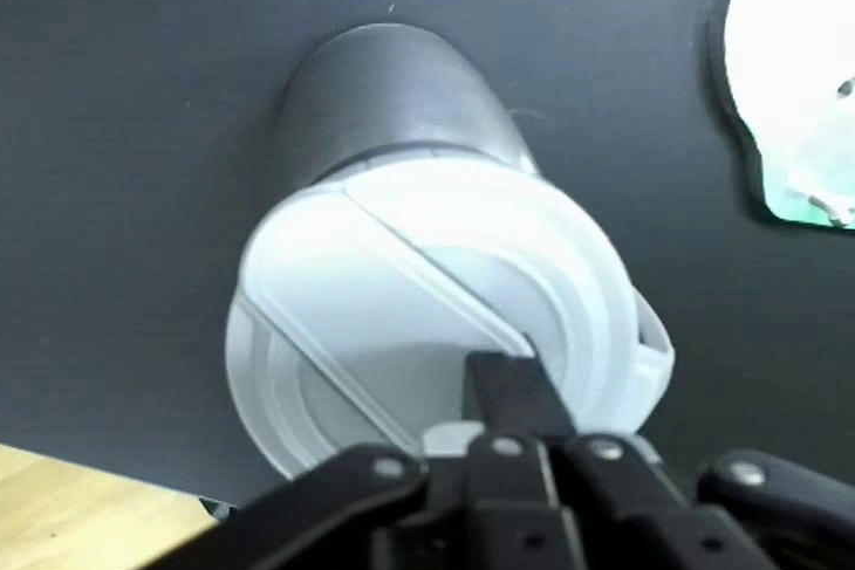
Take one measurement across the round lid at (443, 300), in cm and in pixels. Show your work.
Real span: about 8.3 cm
Edge pixels: (228, 329), (627, 277)
Span in pixels = sqrt((627 - 228)^2 + (329 - 277)^2) = 402 px
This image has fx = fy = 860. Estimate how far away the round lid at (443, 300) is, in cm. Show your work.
Depth = focal length * real span / span in pixels = 860 * 8.3 / 402 = 17.8 cm
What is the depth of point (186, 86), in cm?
38.8
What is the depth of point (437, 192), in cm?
16.6
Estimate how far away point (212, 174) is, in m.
0.405
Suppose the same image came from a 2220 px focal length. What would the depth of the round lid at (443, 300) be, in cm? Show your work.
Depth = focal length * real span / span in pixels = 2220 * 8.3 / 402 = 45.8 cm
